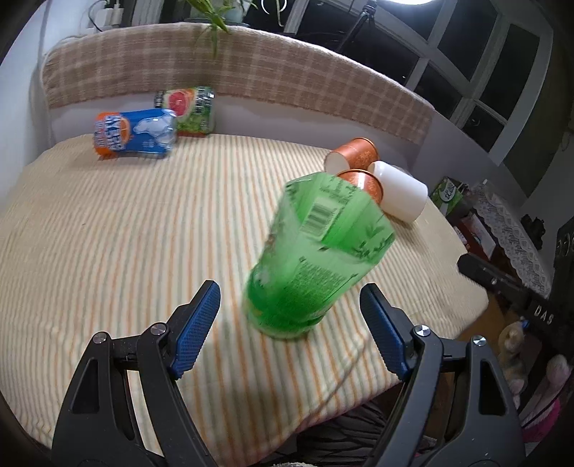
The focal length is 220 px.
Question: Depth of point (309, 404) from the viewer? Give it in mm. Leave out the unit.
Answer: 130

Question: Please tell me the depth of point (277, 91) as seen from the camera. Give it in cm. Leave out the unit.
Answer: 35.1

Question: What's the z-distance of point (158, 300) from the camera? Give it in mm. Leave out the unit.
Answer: 151

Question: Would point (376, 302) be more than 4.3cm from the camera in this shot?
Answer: Yes.

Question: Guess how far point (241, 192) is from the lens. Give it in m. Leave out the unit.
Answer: 0.265

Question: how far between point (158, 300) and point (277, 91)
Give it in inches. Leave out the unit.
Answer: 14.9

